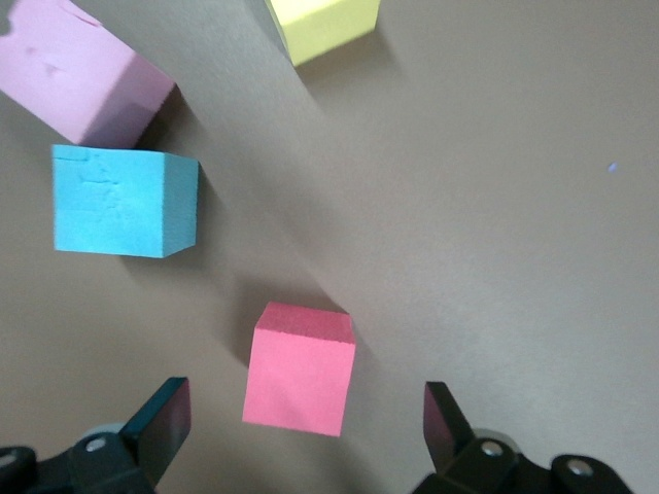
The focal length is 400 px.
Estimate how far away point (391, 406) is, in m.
0.299
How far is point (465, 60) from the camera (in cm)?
26.6
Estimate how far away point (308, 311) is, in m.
0.278
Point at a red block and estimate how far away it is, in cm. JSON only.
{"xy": [302, 367], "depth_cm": 23.2}
